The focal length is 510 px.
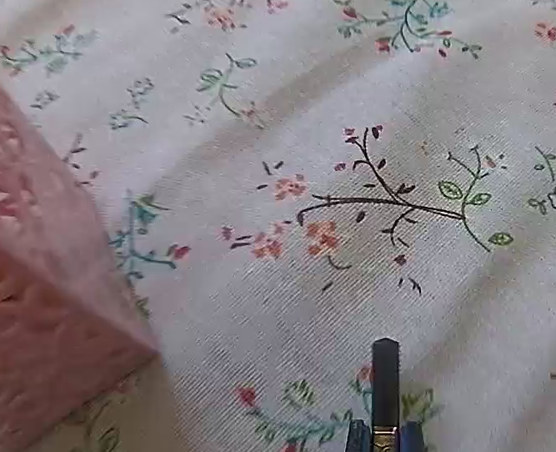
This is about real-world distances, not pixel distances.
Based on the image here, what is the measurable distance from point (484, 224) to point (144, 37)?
0.500 ft

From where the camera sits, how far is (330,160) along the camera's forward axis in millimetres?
158

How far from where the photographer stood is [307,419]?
127mm

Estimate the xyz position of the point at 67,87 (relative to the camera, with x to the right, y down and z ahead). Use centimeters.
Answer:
(-8.8, -5.9, 19.5)

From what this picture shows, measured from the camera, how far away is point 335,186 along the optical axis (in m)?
0.154

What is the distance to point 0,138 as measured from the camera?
3.89 inches

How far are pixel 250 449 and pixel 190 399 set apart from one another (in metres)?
0.022

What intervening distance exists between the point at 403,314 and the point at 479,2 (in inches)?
5.26

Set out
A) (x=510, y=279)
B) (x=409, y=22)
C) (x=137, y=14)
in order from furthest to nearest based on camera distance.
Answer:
(x=137, y=14), (x=409, y=22), (x=510, y=279)

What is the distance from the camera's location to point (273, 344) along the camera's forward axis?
0.450 ft

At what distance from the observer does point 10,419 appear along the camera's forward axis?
0.120 meters

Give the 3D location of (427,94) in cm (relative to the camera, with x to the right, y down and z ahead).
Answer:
(4.8, -4.5, 16.5)

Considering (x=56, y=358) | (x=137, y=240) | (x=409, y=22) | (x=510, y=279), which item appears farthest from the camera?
(x=409, y=22)

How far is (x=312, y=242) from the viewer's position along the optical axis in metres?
0.148

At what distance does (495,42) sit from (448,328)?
11.2 centimetres

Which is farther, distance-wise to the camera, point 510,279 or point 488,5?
point 488,5

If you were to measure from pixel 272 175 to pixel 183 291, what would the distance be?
0.145 ft

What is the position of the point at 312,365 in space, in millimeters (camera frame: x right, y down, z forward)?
(9, 37, 133)

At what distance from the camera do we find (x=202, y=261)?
151mm

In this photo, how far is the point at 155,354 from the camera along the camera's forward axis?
14.0 cm

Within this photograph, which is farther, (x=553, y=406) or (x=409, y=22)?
(x=409, y=22)

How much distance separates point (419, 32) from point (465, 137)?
0.164 feet

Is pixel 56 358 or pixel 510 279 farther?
pixel 510 279
